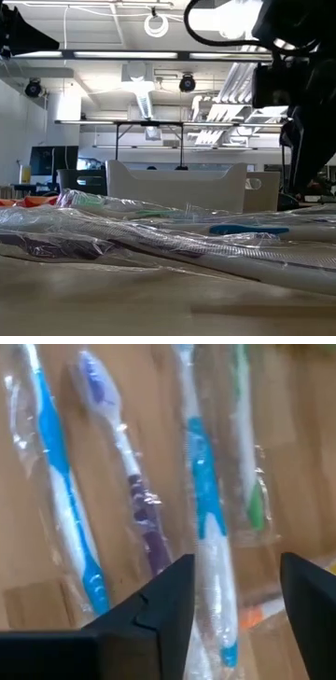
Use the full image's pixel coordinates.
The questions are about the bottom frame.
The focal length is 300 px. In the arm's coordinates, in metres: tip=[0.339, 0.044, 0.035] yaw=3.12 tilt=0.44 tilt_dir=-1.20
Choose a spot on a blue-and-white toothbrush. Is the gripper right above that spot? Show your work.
Blue-and-white toothbrush: at (207, 521)
Going straight down, the gripper lands at: (250, 553)
Error right in the picture ≈ -0.019 m
Error up in the picture ≈ 0.016 m
Picture right, in the arm's axes = (cos(yaw), sin(yaw)) = (cos(3.12), sin(3.12)) = (-1.000, 0.022)
Picture up, in the arm's axes = (-sin(yaw), cos(yaw)) = (-0.022, -1.000)
Move = error right · picture right + error up · picture up = -0.019 · (-1.000, 0.022) + 0.016 · (-0.022, -1.000) = (0.019, -0.016) m
Target = tip + move = (0.339, 0.044) + (0.019, -0.016) = (0.358, 0.028) m
Distance to move = √(0.019² + (-0.016)²) = 0.025 m
Lined up (within 0.02 m)? 0.025 ≥ 0.02, so no
